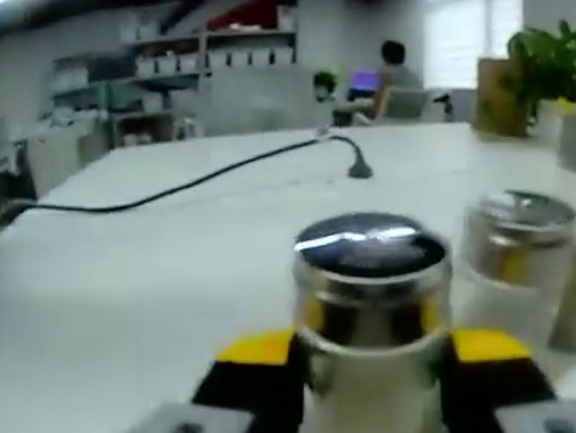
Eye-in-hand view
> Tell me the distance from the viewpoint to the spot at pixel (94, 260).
Estimated at 0.274 metres.
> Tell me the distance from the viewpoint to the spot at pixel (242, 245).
Estimated at 0.293 metres.
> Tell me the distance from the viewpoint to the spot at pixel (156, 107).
Estimated at 4.684 metres.
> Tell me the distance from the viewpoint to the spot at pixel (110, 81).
Estimated at 3.049 metres.
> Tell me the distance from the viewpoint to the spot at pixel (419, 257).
Estimated at 0.075 metres.
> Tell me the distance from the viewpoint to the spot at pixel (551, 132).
Estimated at 0.633 metres.
